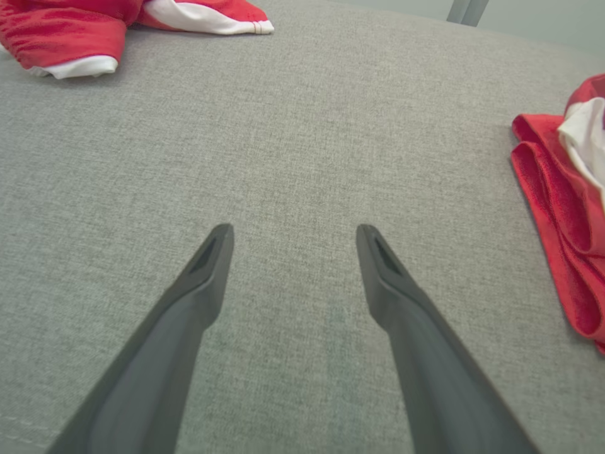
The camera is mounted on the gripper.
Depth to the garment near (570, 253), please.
5.6 inches
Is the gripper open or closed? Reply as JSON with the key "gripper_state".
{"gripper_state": "open"}
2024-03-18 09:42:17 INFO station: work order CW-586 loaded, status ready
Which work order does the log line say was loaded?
The log line says work order CW-586 was loaded.
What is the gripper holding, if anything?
The gripper isn't holding anything.
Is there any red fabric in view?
Yes, there is red fabric in view.
